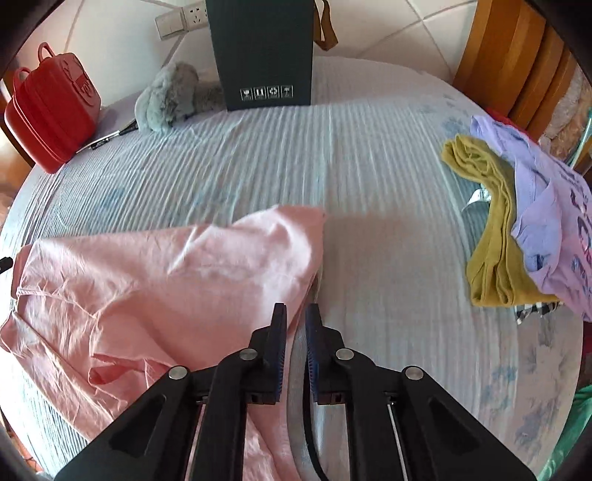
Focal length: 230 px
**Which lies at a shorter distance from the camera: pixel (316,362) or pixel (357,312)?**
pixel (316,362)

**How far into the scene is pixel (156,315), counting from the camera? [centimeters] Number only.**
14.1

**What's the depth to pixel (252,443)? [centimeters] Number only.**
11.1

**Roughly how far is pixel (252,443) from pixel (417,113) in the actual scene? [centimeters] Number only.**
42.3

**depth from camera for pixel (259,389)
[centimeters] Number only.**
6.3

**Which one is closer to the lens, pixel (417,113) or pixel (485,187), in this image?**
pixel (485,187)

